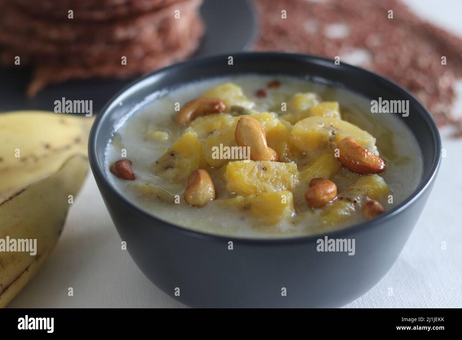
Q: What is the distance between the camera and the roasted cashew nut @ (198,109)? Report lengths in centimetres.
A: Approximately 40 centimetres.
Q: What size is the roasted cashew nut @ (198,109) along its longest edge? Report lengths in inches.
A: About 1 inch.
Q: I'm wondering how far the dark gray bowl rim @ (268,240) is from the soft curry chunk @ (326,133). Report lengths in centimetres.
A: Approximately 7 centimetres.
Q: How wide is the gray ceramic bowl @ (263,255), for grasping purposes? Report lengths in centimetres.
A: I'd put it at 12 centimetres.
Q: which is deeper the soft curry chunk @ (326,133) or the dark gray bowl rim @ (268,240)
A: The more distant is the soft curry chunk.
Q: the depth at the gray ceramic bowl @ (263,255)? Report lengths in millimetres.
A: That's 320 millimetres.
